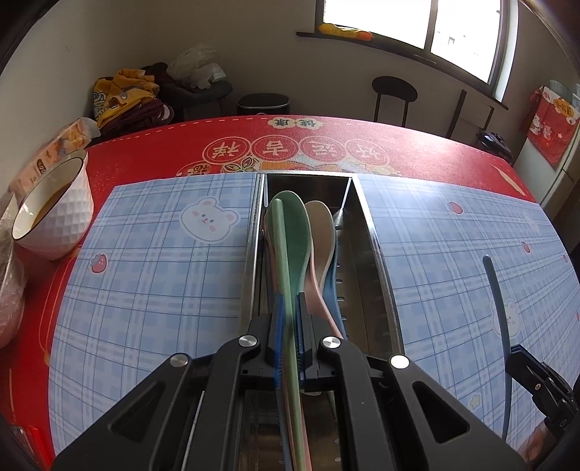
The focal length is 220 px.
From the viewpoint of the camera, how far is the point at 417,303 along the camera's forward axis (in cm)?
16.7

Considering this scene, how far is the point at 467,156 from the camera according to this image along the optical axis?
1.228ft

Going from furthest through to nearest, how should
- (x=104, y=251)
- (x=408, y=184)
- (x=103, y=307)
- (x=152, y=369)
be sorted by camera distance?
(x=408, y=184), (x=104, y=251), (x=103, y=307), (x=152, y=369)

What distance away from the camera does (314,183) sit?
0.676 ft

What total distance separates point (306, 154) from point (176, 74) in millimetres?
779

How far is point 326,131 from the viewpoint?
0.35 meters

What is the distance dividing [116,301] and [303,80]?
3.690 feet

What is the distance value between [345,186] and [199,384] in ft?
0.65

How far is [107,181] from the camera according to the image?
0.27 metres

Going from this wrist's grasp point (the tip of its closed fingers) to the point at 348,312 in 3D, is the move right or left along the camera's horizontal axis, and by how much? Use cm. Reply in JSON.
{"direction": "right", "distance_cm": 4.7}

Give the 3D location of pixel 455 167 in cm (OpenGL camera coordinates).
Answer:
(32.7, 14.5, -32.8)

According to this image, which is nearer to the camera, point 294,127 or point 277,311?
point 277,311

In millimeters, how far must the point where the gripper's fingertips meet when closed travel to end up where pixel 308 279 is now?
23

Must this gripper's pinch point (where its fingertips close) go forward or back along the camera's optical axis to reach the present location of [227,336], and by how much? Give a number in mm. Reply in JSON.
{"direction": "forward", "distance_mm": 19}

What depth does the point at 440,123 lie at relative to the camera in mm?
1014

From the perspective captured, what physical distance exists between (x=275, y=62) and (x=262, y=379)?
3.750 feet

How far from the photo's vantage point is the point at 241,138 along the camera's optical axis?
325 mm

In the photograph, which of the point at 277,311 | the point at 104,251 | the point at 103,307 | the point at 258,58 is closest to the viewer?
the point at 277,311

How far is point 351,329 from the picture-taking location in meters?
0.15

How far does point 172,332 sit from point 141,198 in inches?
7.18

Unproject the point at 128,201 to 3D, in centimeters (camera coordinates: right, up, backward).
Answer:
(-20.9, 5.1, -23.4)

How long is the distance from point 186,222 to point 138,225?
6.3cm

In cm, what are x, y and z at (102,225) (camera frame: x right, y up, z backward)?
(-23.3, 1.9, -20.8)

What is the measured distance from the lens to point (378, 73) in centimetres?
82.5

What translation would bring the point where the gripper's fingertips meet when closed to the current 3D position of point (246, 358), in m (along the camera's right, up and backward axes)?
(-0.015, -0.008, 0.057)

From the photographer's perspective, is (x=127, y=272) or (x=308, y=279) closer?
(x=308, y=279)

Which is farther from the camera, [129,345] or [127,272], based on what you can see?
[127,272]
